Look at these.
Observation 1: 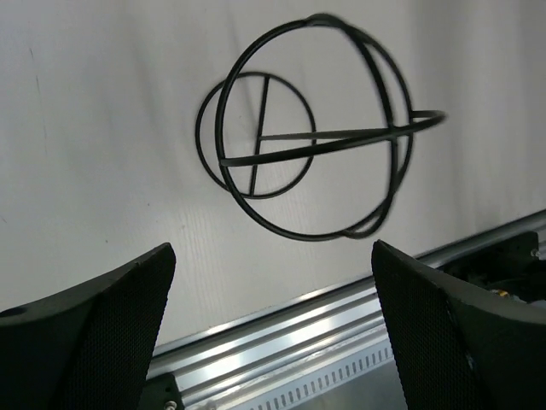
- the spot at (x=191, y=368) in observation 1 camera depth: 39.5 cm
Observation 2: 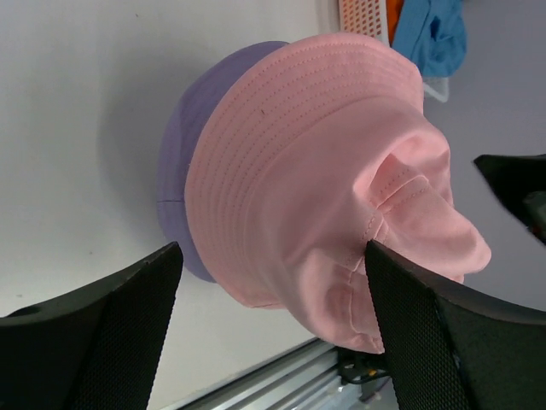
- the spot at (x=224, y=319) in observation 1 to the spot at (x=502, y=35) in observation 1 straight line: 56.3 cm
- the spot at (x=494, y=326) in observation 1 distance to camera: 6.5 cm
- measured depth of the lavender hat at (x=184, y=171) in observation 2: 21.4 cm
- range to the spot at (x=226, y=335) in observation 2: 39.1 cm
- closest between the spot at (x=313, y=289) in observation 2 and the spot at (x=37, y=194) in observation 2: the spot at (x=313, y=289) in observation 2
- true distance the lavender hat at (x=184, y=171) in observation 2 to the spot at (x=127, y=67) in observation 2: 16.9 cm
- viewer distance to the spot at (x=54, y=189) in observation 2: 26.5 cm
